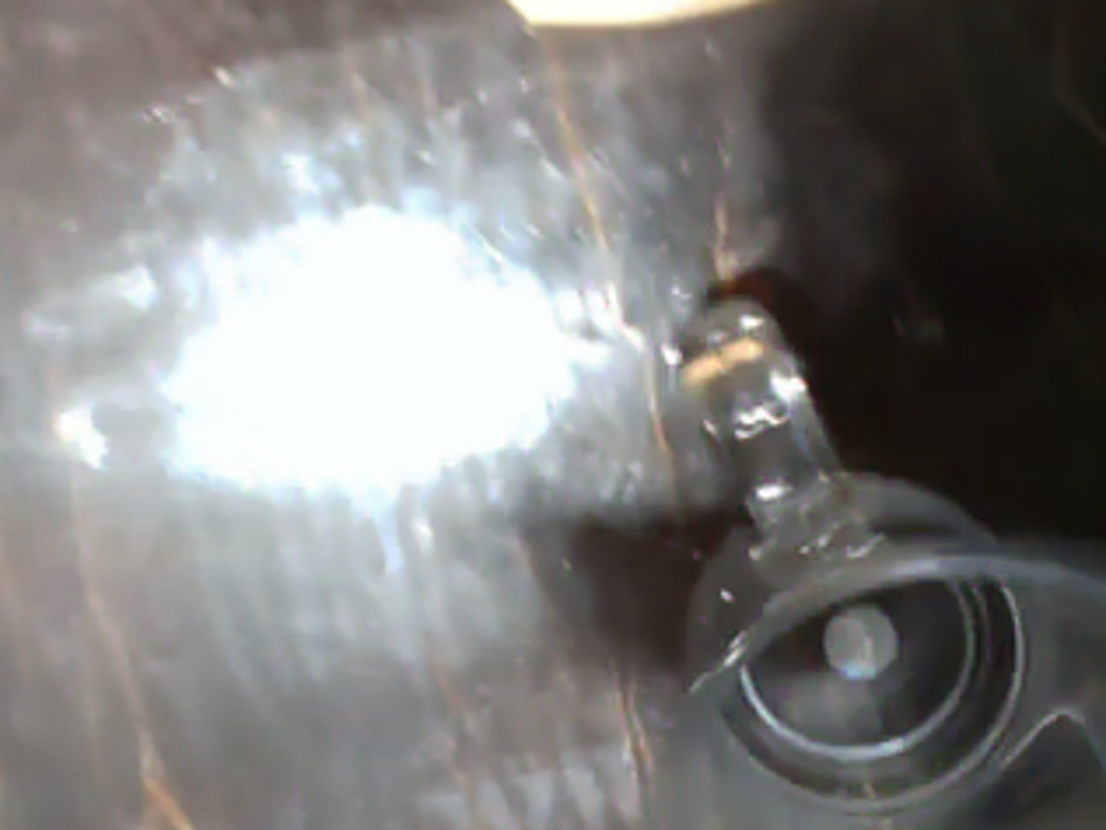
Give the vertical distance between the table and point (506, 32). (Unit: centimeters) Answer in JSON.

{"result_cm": 0.0}

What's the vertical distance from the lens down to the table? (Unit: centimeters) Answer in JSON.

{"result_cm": 33.8}

